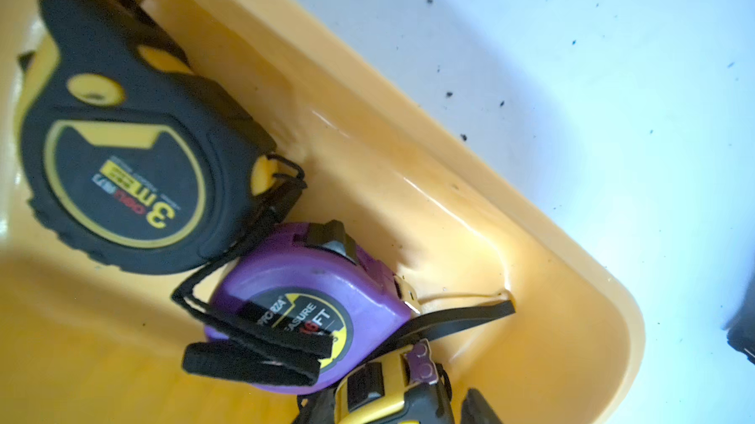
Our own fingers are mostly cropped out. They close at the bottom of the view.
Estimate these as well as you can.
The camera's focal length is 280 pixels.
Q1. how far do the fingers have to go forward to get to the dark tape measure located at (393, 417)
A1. Along the tool axis, the dark tape measure located at (393, 417) sits beyond the tool tip by 19 mm.

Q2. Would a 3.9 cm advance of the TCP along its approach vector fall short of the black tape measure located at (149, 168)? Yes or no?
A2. no

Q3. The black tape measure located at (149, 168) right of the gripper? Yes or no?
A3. no

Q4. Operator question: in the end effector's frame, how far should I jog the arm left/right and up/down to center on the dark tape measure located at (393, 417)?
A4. In gripper coordinates, pointing the fingers straight at the dark tape measure located at (393, 417) calls for a shift of 3 mm to the left and 37 mm down.

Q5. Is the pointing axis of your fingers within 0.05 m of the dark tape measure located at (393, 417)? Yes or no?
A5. yes

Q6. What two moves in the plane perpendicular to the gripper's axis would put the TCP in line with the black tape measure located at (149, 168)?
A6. In the gripper's own frame, pointing the fingers straight at the black tape measure located at (149, 168) calls for a shift of 71 mm to the left and 70 mm up.

